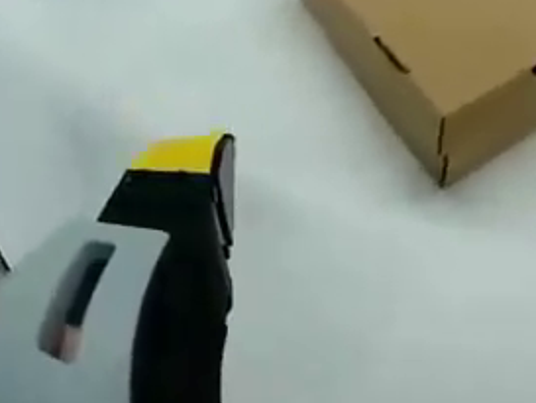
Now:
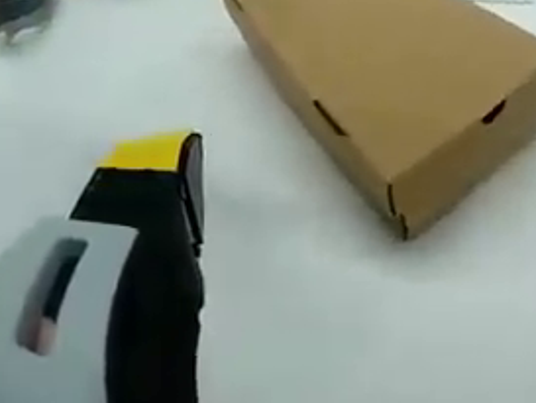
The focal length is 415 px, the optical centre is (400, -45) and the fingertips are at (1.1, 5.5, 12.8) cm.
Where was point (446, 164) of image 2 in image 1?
[495, 109]
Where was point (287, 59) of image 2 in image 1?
[347, 0]
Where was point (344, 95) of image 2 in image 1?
[403, 37]
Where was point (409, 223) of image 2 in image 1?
[450, 167]
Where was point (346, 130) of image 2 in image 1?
[406, 66]
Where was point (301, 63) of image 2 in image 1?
[361, 5]
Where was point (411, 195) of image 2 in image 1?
[458, 136]
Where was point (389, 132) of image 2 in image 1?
[445, 74]
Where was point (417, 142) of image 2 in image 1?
[470, 86]
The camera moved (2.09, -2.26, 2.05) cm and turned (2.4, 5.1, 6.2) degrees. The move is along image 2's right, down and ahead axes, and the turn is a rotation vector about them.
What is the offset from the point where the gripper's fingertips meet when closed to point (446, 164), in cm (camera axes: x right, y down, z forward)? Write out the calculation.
In image 1: (495, 109)
Lens distortion: too large to triangulate
Depth ≈ 22.1 cm
Right of the camera ≈ 2.7 cm
Down from the camera ≈ 12.3 cm
From the fingertips = (right, down, depth) − fingertips = (2.7, 12.3, 22.1) − (1.1, 5.5, 12.8) = (1.6, 6.8, 9.3) cm
Would closing now pinch that exact spot? no
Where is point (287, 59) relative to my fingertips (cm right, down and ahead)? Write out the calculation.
In image 1: (347, 0)
Lens distortion: too large to triangulate
Depth ≈ 28.5 cm
Right of the camera ≈ -8.1 cm
Down from the camera ≈ 7.6 cm
From the fingertips = (right, down, depth) − fingertips = (-8.1, 7.6, 28.5) − (1.1, 5.5, 12.8) = (-9.2, 2.1, 15.7) cm
Would closing now pinch that exact spot? no
